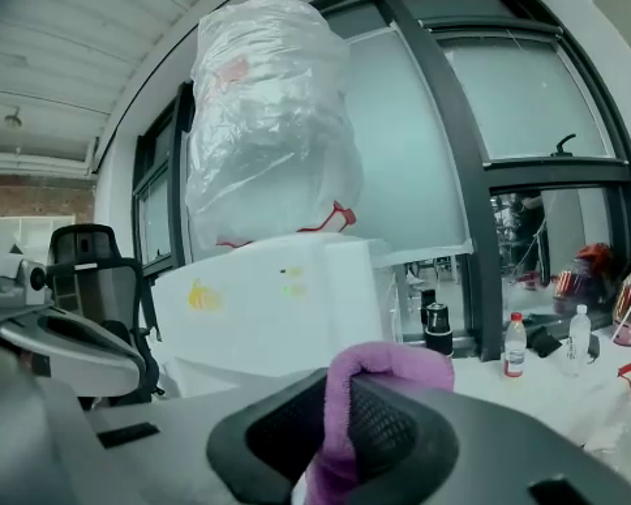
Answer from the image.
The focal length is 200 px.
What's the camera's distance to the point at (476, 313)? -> The camera depth at the point at (476, 313) is 0.560m.
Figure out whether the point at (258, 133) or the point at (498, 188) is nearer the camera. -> Comparing how far the point at (498, 188) and the point at (258, 133) are from the camera, the nearer is the point at (258, 133).
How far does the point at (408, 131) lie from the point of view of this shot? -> The point at (408, 131) lies at roughly 0.683m from the camera.
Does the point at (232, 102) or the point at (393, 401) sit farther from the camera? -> Of the point at (232, 102) and the point at (393, 401), the one with the larger depth is the point at (232, 102).
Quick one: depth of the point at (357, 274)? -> The point at (357, 274) has a depth from the camera of 0.116m.
